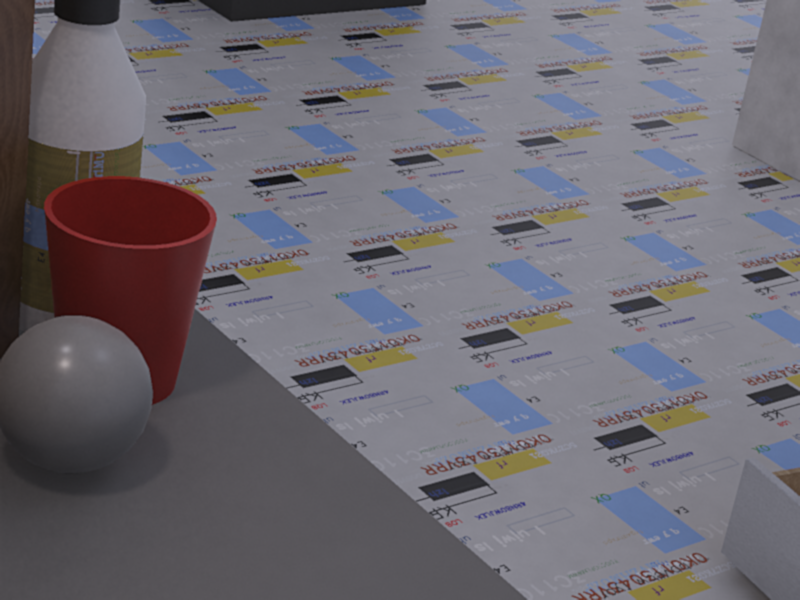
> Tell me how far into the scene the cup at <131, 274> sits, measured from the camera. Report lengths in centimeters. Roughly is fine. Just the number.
77
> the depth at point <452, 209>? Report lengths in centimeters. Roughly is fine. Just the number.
277
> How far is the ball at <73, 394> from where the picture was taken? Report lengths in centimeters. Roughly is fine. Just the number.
72
